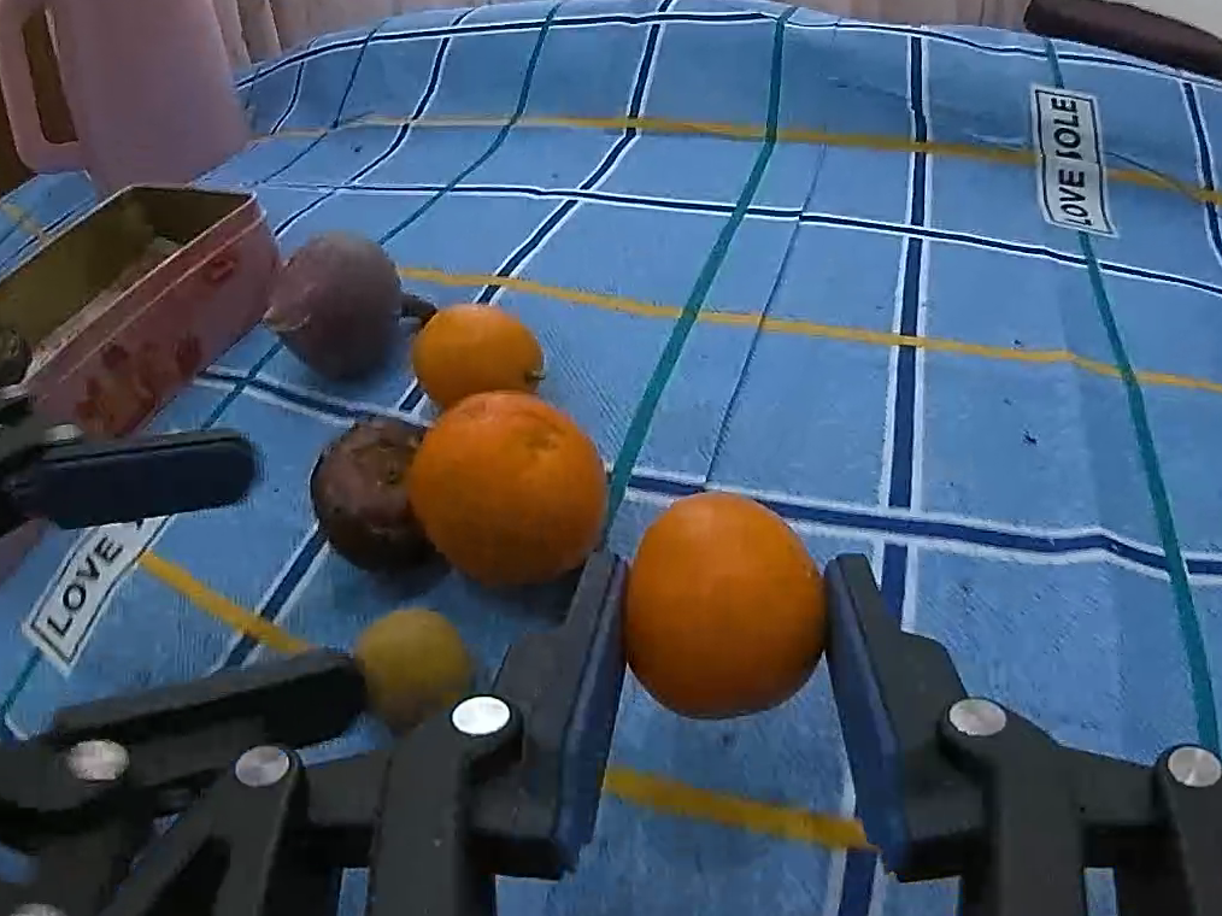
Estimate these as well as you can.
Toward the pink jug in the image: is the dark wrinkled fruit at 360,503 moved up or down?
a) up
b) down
a) up
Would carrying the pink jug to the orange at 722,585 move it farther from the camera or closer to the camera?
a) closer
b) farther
a) closer
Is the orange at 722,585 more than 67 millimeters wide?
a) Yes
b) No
b) No
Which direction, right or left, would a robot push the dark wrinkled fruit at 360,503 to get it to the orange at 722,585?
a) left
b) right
b) right
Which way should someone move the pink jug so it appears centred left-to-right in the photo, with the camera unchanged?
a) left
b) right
b) right
